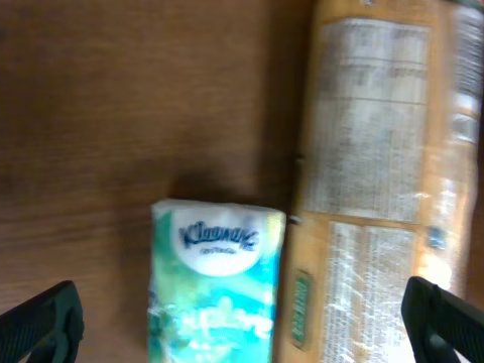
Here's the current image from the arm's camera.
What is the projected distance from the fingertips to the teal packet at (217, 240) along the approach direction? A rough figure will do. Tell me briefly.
About 0.03 m along the axis.

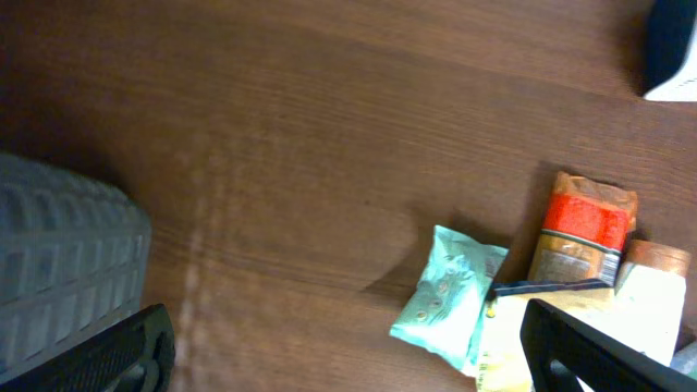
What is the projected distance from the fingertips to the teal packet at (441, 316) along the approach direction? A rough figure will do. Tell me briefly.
About 0.18 m along the axis.

